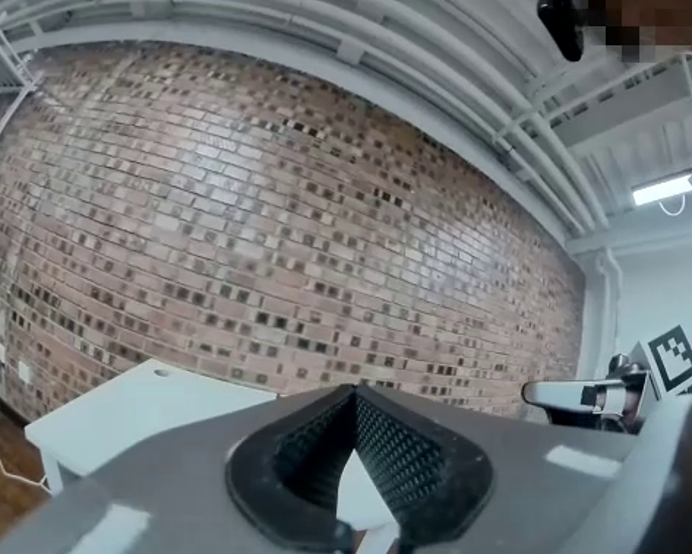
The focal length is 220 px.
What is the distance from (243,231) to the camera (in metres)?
0.838

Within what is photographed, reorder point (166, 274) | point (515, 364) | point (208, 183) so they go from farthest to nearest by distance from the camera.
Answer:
point (515, 364)
point (208, 183)
point (166, 274)

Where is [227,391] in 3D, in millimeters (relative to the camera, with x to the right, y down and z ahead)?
(-436, 417, 699)

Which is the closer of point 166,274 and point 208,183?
point 166,274

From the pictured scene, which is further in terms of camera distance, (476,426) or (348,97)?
(348,97)

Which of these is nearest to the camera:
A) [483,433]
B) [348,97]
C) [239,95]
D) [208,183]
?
[483,433]

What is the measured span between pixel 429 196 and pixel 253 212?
0.926m

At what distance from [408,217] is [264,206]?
2.318ft

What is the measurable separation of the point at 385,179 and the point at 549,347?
2.050 metres

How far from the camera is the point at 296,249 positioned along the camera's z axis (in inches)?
35.51

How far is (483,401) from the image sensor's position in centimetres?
118.0

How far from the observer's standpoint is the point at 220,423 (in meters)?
0.066

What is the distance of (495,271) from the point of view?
1304mm

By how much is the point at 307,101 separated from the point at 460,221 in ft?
3.597

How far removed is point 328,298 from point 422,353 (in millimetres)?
562

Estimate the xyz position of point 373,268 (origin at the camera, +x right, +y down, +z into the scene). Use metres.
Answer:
(0.128, -0.041, 1.009)

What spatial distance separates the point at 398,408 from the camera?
0.081 meters

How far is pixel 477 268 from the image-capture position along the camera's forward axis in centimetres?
124.4

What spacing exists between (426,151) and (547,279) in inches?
62.88

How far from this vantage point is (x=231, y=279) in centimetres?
80.6

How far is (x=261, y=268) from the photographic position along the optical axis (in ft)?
2.784

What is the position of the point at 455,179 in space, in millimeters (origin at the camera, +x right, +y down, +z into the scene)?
(699, -633, 1266)

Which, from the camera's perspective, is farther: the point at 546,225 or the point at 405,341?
the point at 546,225
